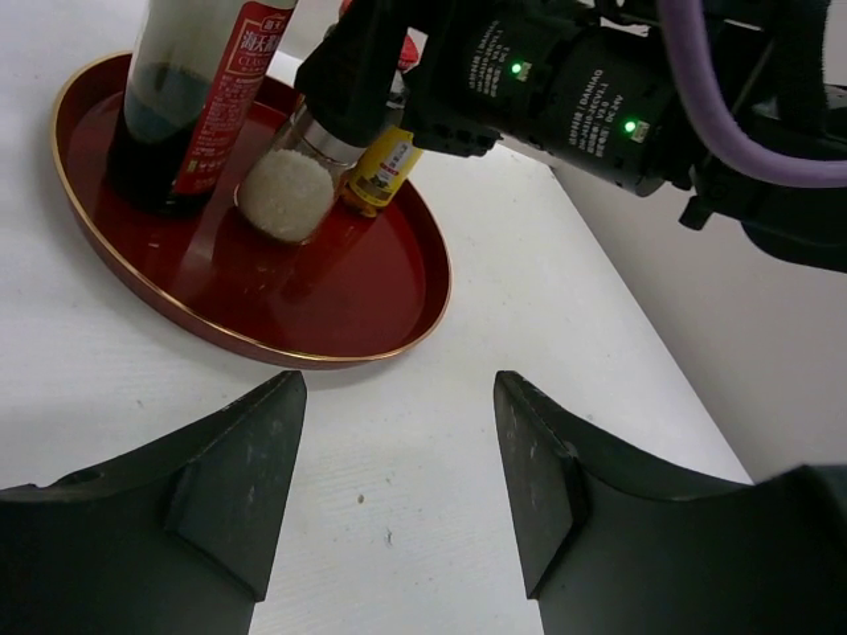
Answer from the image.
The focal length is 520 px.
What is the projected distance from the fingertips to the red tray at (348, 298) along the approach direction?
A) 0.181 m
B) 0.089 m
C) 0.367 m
A
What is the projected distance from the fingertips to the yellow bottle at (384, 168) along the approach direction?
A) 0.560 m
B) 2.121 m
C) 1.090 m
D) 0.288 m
D
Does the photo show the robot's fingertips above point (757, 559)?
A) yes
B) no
A
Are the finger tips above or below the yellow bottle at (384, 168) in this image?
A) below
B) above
A
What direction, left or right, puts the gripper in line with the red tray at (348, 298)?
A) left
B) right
A
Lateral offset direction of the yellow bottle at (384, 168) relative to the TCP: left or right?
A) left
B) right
A
